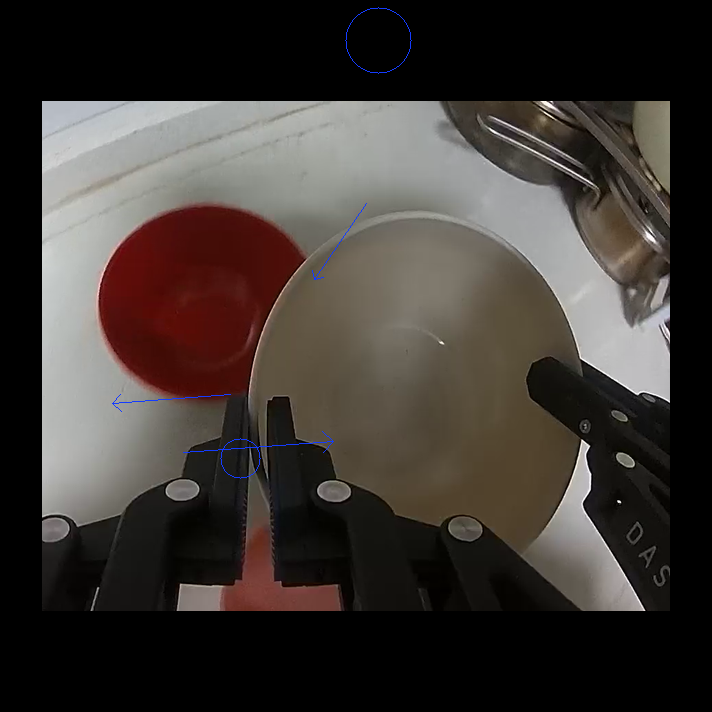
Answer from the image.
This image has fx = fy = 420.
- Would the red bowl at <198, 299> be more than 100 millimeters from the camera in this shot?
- yes
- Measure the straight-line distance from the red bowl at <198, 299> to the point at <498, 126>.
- 313 millimeters
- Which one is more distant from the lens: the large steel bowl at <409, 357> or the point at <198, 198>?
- the point at <198, 198>
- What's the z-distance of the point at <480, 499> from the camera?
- 159 millimeters
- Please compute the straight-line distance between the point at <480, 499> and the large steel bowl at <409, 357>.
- 66 millimeters
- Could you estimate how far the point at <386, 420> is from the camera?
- 174 millimeters
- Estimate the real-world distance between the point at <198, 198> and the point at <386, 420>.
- 240 millimeters
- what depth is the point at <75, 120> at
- 226 millimeters
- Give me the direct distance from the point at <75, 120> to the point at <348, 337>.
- 266 millimeters
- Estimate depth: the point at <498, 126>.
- 343 millimeters
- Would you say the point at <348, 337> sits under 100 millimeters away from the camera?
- no
